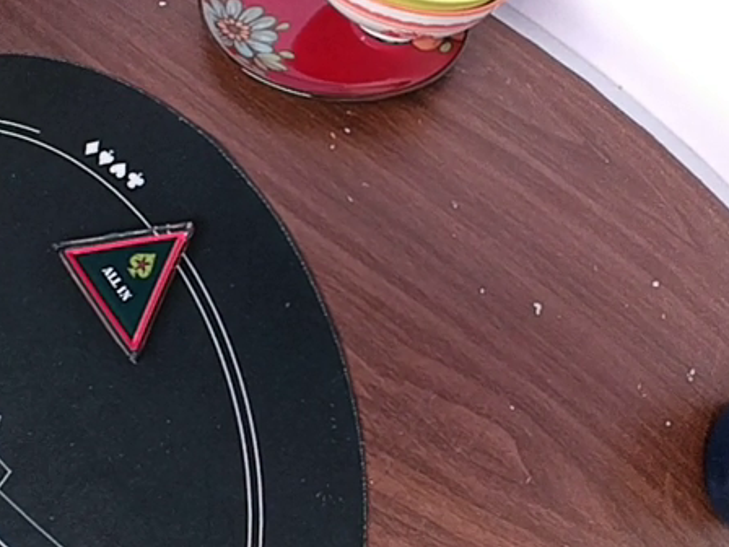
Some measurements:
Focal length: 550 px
Estimate how far from the lens the spot at [5, 59] is. Answer in inches. Return JSON.
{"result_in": 10.4}

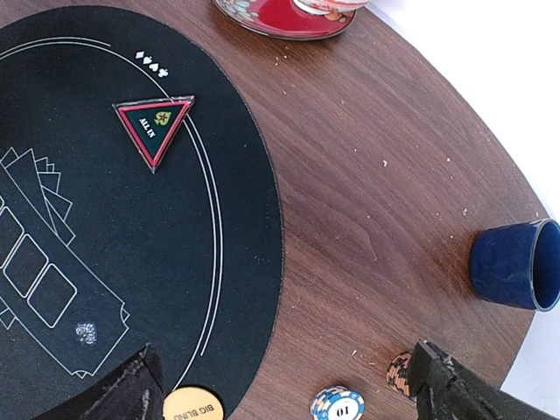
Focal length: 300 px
Estimate how far from the lens the spot at [63, 147] is. Answer in inches. Return JSON.
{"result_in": 7.7}

